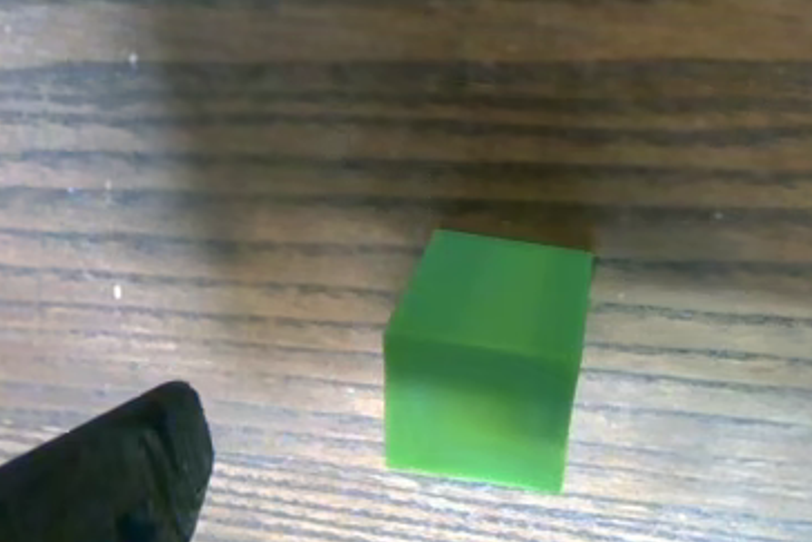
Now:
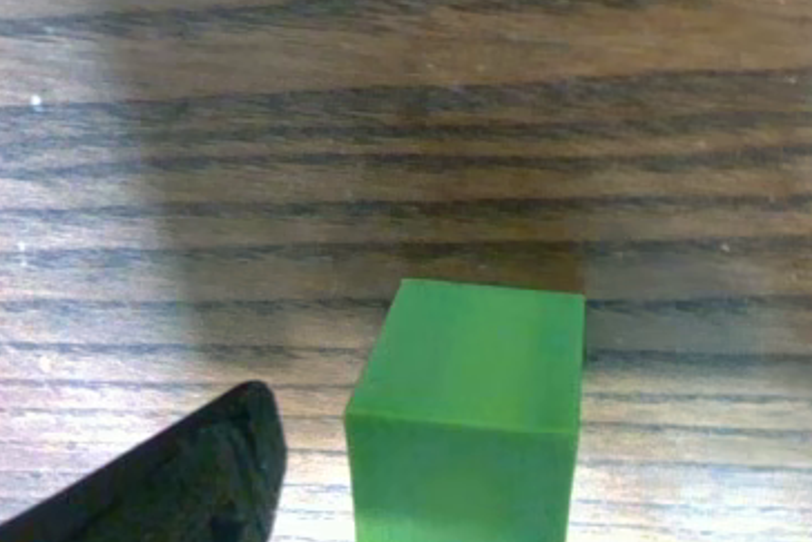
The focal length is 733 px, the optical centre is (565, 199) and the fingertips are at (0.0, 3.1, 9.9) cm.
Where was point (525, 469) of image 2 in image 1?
[533, 390]
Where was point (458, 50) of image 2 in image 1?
[494, 32]
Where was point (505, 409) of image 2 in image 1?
[519, 338]
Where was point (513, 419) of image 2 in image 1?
[525, 346]
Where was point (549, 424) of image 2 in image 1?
[555, 351]
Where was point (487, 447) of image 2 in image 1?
[502, 368]
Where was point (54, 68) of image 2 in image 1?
[151, 31]
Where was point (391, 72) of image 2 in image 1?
[435, 48]
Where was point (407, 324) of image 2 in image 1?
[436, 271]
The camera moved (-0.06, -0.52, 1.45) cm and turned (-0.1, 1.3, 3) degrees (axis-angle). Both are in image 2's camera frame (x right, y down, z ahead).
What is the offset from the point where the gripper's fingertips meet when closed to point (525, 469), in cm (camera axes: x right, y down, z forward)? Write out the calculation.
Match in image 1: (533, 390)
Lens distortion: small
Corrected for the turn = (533, 390) rotated by (0.1, -1.3, -3) degrees = (526, 391)
Disparity in y = 391 - 469 = -78 px
Pixels from centre = 391 - 199 = 192 px
Depth = (focal length × move down - pixels from centre × move ahead) / disparity = (733 × (-0.52) - 192 × 1.45) / (-78) = (-381.16 - 278.4) / (-78) = -659.56 / (-78) = 8.5 cm
Right of the camera = (x - centre x) × depth / focal length = (525 - 565) × 8.5 / 733 = -0.5 cm
Down from the camera = (y - centre y) × depth / focal length = (469 - 199) × 8.5 / 733 = 3.1 cm
Offset = (right, down, depth) - fingertips = (-0.5, 3.1, 8.5) - (0.0, 3.1, 9.9) = (-0.5, 0.0, -1.4) cm
Would closing now pinch that exact spot? yes
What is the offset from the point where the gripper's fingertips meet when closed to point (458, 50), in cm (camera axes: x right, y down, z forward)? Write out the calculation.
Match in image 1: (494, 32)
Lens distortion: small
Corrected for the turn = (494, 32) rotated by (0.1, -1.3, -3) degrees = (468, 35)
Disparity in y = 35 - 50 = -15 px
Pixels from centre = 35 - 199 = -164 px
Depth = (focal length × move down - pixels from centre × move ahead) / disparity = (733 × (-0.52) - (-164) × 1.45) / (-15) = (-381.16 - (-237.8)) / (-15) = -143.36 / (-15) = 9.6 cm
Right of the camera = (x - centre x) × depth / focal length = (458 - 565) × 9.6 / 733 = -1.4 cm
Down from the camera = (y - centre y) × depth / focal length = (50 - 199) × 9.6 / 733 = -2.0 cm
Offset = (right, down, depth) - fingertips = (-1.4, -2.0, 9.6) - (0.0, 3.1, 9.9) = (-1.4, -5.1, -0.3) cm
Would closing now pinch that exact spot? no
